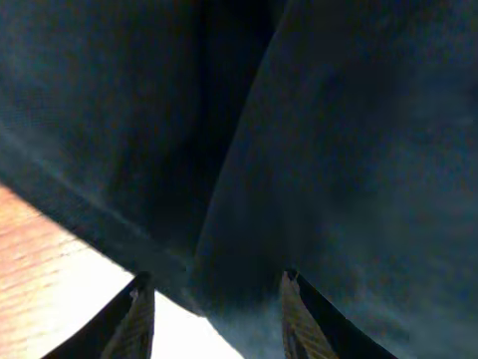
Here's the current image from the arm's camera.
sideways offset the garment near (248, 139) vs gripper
right by 0.012 metres
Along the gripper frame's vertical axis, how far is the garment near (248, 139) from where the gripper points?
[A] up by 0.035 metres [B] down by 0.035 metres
[A] up by 0.035 metres
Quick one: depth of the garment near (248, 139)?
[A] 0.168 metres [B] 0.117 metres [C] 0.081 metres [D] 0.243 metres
[B] 0.117 metres
